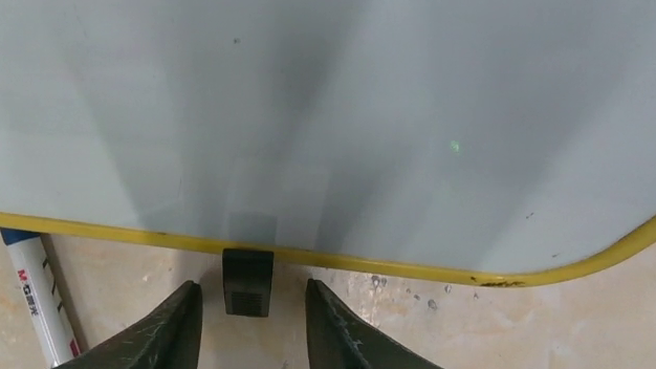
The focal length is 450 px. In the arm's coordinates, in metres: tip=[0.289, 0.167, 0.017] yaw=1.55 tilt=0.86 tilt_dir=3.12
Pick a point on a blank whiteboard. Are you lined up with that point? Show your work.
Blank whiteboard: at (434, 120)
Spot straight below the gripper: (254, 289)
Error right in the picture ~ 0.032 m
Error up in the picture ~ 0.041 m
Picture right, in the arm's axes = (cos(yaw), sin(yaw)) = (cos(1.55), sin(1.55)) = (0.021, 1.000)
Picture up, in the arm's axes = (-sin(yaw), cos(yaw)) = (-1.000, 0.021)
Move = error right * picture right + error up * picture up = 0.032 * (0.021, 1.000) + 0.041 * (-1.000, 0.021) = (-0.040, 0.033) m
Target = tip + move = (0.289, 0.167) + (-0.040, 0.033) = (0.249, 0.200) m
Length of the move = sqrt((-0.040)**2 + 0.033**2) = 0.052 m
Lined up (within 0.02 m)? 0.052 >= 0.02, so no
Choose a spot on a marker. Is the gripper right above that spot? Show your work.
Marker: at (58, 340)
Spot straight below the gripper: (254, 289)
Error right in the picture ~ -0.063 m
Error up in the picture ~ -0.015 m
Picture right, in the arm's axes = (cos(yaw), sin(yaw)) = (cos(1.55), sin(1.55)) = (0.021, 1.000)
Picture up, in the arm's axes = (-sin(yaw), cos(yaw)) = (-1.000, 0.021)
Move = error right * picture right + error up * picture up = -0.063 * (0.021, 1.000) + (-0.015) * (-1.000, 0.021) = (0.014, -0.063) m
Target = tip + move = (0.289, 0.167) + (0.014, -0.063) = (0.303, 0.104) m
Length of the move = sqrt(0.014**2 + (-0.063)**2) = 0.065 m
Lined up (within 0.02 m)? 0.065 >= 0.02, so no
